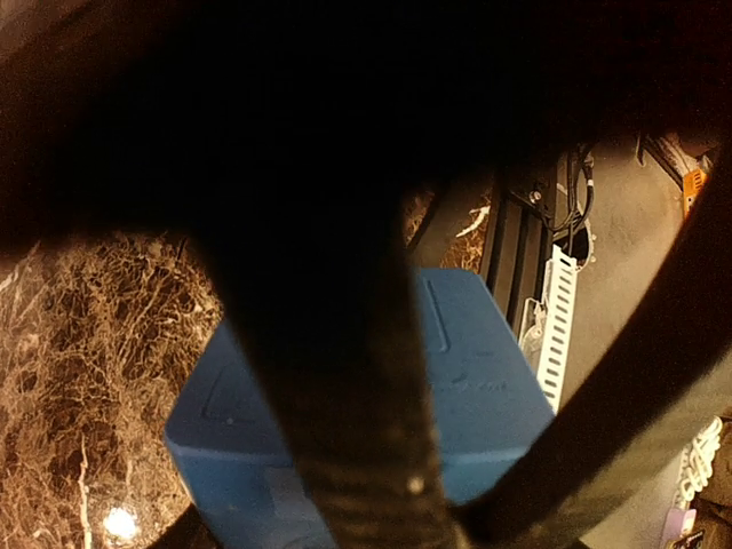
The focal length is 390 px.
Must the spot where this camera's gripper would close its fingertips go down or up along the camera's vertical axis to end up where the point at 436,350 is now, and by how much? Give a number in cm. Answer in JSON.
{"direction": "up", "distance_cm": 4.1}

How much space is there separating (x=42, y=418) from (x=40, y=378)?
0.027m

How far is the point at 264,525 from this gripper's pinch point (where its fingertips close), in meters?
0.046

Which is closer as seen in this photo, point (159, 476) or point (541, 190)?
point (159, 476)

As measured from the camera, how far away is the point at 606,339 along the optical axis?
1.234ft

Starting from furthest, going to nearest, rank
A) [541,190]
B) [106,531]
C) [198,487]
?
[541,190] → [106,531] → [198,487]

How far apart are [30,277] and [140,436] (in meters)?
0.134

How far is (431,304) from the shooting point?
8.2cm

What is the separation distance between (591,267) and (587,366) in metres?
0.115

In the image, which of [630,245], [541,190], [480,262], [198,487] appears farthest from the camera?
[630,245]

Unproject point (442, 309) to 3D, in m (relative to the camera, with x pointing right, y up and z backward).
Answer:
(0.018, -0.007, -0.080)

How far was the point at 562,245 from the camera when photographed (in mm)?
385

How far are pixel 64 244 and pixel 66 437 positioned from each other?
0.132 metres

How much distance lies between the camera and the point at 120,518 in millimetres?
191

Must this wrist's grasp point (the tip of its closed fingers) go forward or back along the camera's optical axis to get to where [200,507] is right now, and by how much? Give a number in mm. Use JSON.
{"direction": "back", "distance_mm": 41}

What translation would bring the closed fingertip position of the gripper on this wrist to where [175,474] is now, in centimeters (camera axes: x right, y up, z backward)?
(-12.0, -7.5, -12.1)

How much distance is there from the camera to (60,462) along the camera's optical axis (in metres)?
0.186

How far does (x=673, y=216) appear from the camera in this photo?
52.3cm

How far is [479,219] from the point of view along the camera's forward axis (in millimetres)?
349

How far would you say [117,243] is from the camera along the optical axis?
23.6 cm

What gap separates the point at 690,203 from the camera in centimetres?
53.9

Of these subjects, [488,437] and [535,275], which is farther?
[535,275]

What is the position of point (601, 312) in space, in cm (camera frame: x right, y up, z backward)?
(27.5, -4.2, -38.2)

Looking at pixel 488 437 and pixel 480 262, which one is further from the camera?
pixel 480 262

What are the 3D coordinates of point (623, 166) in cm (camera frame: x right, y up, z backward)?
(40.9, 16.7, -48.9)

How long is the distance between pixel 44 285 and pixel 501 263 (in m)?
0.373

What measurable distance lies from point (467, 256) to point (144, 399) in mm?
276
